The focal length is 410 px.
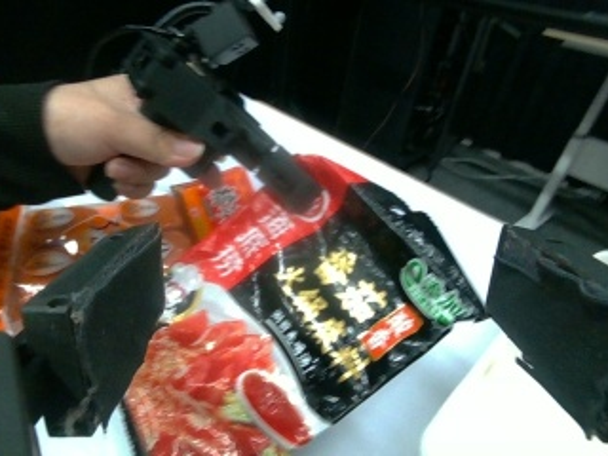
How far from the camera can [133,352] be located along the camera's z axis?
3.16 inches

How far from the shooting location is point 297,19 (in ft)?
5.013

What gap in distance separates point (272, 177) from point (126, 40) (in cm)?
113.9

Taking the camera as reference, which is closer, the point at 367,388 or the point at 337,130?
the point at 367,388

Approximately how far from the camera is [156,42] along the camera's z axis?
0.224 metres

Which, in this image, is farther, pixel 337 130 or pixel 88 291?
pixel 337 130

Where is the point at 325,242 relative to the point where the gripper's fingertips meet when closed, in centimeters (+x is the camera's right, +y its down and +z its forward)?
(1.0, 0.2, 13.6)

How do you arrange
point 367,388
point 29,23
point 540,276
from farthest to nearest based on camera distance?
1. point 29,23
2. point 367,388
3. point 540,276

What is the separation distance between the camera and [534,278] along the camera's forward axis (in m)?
0.082

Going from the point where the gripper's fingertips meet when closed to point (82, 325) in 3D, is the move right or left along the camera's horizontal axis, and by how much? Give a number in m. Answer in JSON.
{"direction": "left", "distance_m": 0.037}

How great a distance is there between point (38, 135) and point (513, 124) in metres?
2.265

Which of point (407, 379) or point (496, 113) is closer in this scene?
point (407, 379)

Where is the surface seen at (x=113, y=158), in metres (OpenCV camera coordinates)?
(-0.123, -0.045, 0.260)

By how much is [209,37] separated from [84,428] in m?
0.218

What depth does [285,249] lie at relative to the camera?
0.824ft

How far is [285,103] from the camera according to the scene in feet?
5.631

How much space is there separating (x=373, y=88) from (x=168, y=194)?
1321 millimetres

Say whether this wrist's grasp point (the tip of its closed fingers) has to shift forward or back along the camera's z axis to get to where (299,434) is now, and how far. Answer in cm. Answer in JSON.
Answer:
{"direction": "forward", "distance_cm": 9.9}

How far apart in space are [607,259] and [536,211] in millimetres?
1536

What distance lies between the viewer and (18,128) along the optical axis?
0.240 m

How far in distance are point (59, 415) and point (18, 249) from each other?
1.114 ft

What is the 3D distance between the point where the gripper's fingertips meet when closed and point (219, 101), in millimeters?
142

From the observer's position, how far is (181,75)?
220mm

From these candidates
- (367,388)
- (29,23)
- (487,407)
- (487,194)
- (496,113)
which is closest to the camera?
(367,388)

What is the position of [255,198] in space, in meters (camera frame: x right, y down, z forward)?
(-0.032, -0.020, 0.273)

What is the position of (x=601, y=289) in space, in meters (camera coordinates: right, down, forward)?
(0.048, 0.010, 0.068)

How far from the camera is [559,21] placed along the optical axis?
0.970m
